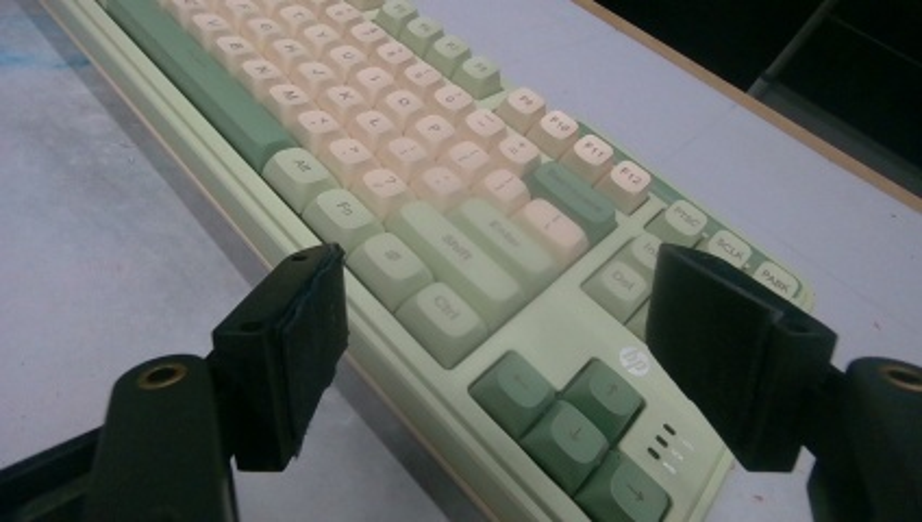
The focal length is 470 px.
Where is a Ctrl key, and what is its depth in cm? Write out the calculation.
Location: (435, 316)
Endpoints: (417, 295), (469, 350)
Size in the image = sqrt((469 - 417)**2 + (350 - 295)**2) = 76 px
Physical size ~ 2.2 cm
Depth = focal length * physical size / size in the image = 470 * 2.2 / 76 = 13.6 cm
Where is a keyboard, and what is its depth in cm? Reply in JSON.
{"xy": [357, 135], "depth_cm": 18.0}
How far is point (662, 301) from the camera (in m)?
0.09
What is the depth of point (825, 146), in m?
0.41
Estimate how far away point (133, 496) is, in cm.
4.8
